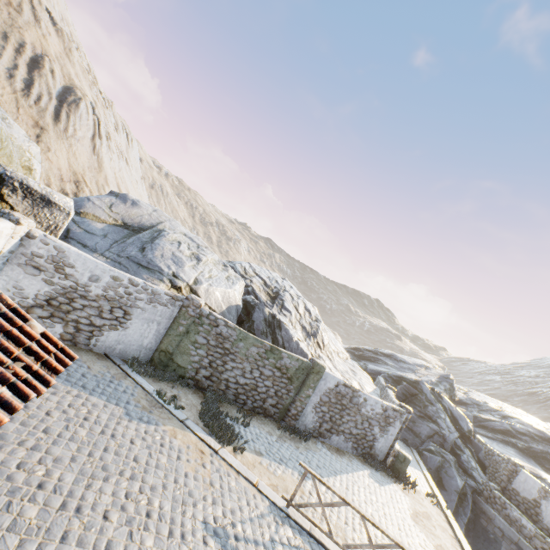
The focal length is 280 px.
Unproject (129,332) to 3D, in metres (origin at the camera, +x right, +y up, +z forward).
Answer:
(-5.41, -2.12, 10.21)

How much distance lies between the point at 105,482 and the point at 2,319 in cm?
459

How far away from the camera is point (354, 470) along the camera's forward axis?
1198 cm

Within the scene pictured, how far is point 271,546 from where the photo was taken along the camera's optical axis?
6215mm

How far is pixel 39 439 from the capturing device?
223 inches

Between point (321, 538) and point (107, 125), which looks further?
point (107, 125)

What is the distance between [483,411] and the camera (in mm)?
28844

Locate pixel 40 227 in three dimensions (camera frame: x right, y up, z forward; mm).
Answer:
(-8123, 1654, 9539)

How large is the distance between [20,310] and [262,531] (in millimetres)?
7051

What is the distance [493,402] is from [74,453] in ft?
133

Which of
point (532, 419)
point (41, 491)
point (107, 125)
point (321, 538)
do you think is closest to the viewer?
point (41, 491)

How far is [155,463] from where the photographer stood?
6.65 metres

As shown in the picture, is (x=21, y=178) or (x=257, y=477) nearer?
(x=257, y=477)

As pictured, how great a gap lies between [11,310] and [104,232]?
35.0 feet

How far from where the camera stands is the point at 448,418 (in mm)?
21422

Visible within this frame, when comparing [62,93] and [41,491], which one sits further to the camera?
[62,93]

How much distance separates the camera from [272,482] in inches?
327

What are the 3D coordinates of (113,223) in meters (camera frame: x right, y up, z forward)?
(-8.03, 2.53, 13.62)

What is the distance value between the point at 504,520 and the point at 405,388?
29.2 feet

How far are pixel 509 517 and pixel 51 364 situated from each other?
982 inches

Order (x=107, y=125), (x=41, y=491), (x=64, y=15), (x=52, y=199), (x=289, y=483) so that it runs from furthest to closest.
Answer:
(x=64, y=15) > (x=107, y=125) > (x=52, y=199) > (x=289, y=483) > (x=41, y=491)

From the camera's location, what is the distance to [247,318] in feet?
50.2

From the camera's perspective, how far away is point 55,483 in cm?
504
